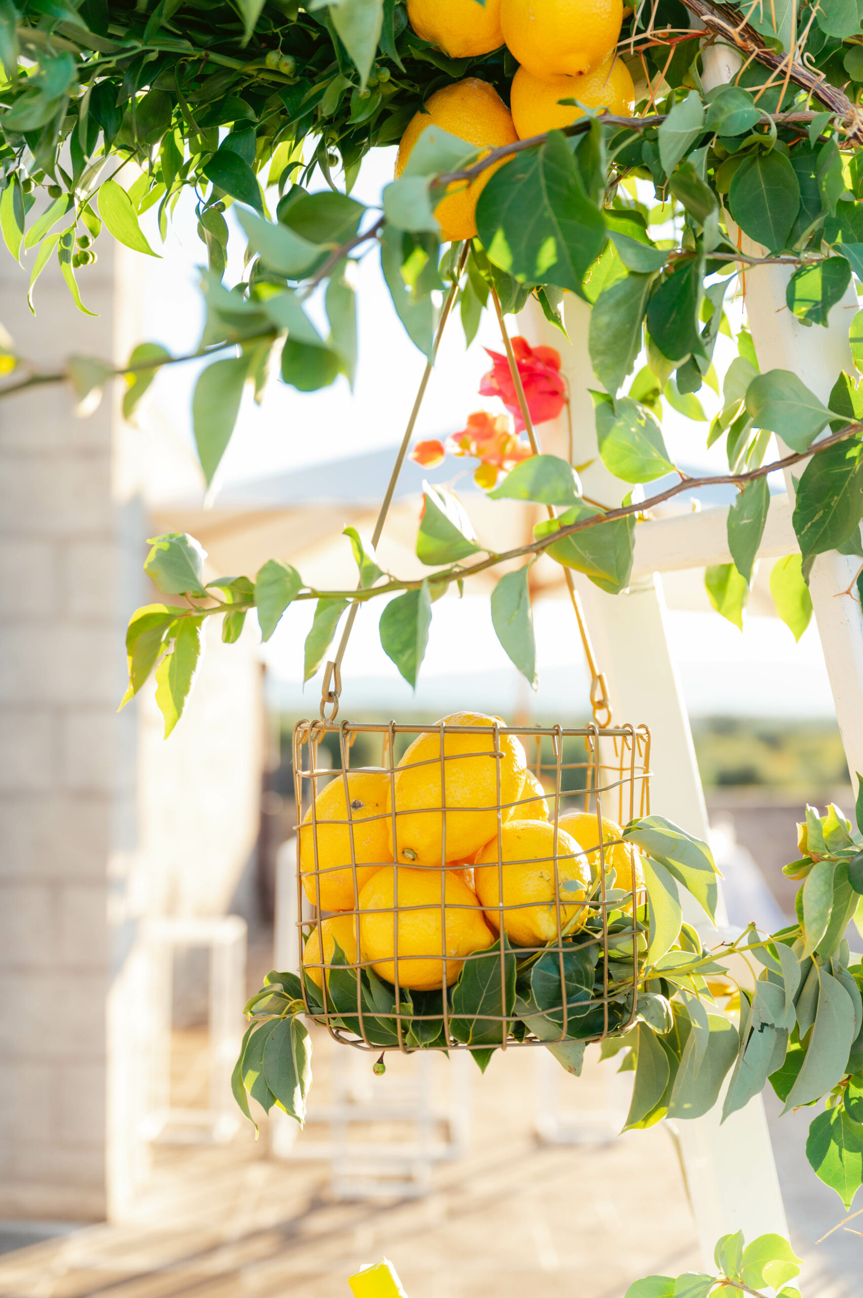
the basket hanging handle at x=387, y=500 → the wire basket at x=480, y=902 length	233 millimetres
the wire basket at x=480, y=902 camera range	745 millimetres
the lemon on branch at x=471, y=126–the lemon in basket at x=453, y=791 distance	362 millimetres
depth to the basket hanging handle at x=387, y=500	765 millimetres
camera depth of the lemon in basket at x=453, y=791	721 millimetres
